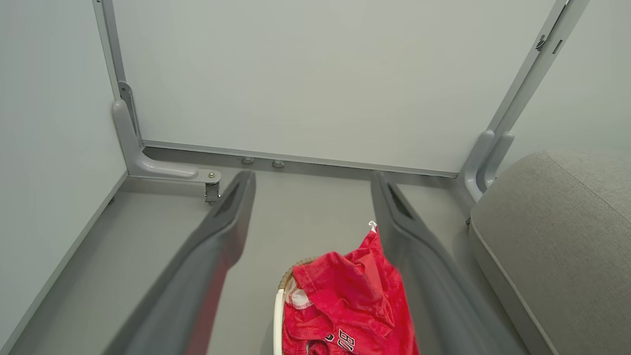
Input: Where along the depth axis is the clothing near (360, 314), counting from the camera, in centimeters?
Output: 44.6 centimeters
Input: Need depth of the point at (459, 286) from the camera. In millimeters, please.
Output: 65 millimeters
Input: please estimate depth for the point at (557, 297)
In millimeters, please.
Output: 460 millimeters
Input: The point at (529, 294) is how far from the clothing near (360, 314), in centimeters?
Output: 32.6 centimeters
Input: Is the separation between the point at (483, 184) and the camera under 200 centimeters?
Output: yes
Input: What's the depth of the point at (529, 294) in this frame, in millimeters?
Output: 510 millimeters
